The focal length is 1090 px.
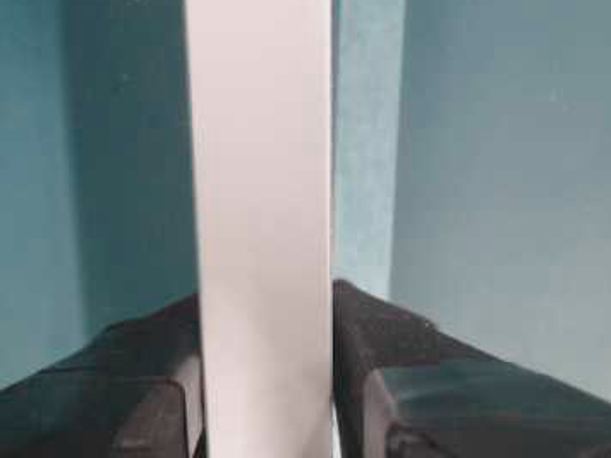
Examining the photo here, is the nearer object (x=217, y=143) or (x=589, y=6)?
(x=217, y=143)

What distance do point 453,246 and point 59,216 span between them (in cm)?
8.0

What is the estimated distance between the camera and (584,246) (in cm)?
22.2

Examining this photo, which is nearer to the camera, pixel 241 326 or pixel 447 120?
pixel 241 326

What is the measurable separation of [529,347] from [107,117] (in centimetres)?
9.9

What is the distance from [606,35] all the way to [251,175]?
114 millimetres

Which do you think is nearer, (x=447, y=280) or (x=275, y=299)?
(x=275, y=299)

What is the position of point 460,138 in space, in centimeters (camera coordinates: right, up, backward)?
(3.0, 1.8, -21.4)

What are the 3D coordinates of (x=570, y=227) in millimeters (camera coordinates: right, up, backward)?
(53, 0, -220)

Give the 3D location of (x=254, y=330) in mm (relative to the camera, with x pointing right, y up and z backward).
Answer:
(-6, -11, -123)

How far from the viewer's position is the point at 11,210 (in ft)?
0.72

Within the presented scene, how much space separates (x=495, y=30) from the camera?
0.21m

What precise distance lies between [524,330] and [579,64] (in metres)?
0.06

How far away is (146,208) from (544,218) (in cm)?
8.0

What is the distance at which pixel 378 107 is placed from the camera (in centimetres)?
21.3

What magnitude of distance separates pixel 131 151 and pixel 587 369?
106mm

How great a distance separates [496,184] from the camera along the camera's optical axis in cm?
21.8

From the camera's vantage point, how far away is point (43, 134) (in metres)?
0.21

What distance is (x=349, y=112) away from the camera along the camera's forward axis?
0.21m

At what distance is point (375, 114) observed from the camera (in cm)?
21.3

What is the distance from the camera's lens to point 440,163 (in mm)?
216
